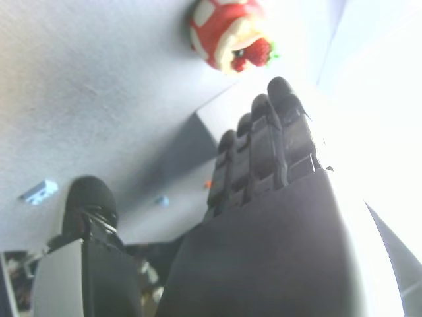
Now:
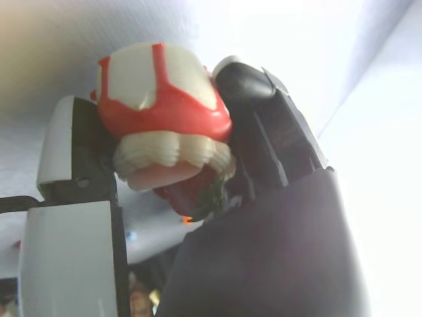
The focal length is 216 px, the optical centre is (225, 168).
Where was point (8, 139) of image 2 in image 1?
[70, 81]
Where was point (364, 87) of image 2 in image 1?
[347, 14]
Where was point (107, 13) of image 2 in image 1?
out of view
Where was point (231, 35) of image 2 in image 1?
out of view
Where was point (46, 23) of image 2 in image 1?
out of view
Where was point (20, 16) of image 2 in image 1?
out of view
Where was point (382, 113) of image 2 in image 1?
[366, 32]
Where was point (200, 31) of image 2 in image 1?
out of view
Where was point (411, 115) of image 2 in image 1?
[389, 24]
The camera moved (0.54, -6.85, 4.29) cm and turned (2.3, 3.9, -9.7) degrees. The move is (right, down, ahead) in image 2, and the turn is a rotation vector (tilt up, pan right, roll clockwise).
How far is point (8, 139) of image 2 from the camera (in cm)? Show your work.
Match in image 1: (70, 81)
Lens distortion: too large to triangulate
Depth ≈ 12.9 cm
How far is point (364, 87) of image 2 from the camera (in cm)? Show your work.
Match in image 1: (347, 14)
Lens distortion: small
Without the rotation = (347, 14) rotated by (-2.3, -3.9, 9.7) degrees = (347, 52)
Shift in y = 52 - 87 = -35 px
Pixels from centre = 52 - 168 = -116 px
Depth = (focal length × move down - pixels from centre × move ahead) / shift = (216 × (-6.85) - (-116) × 4.29) / (-35) = (-1479.6 - (-497.64)) / (-35) = -981.96 / (-35) = 28.1 cm
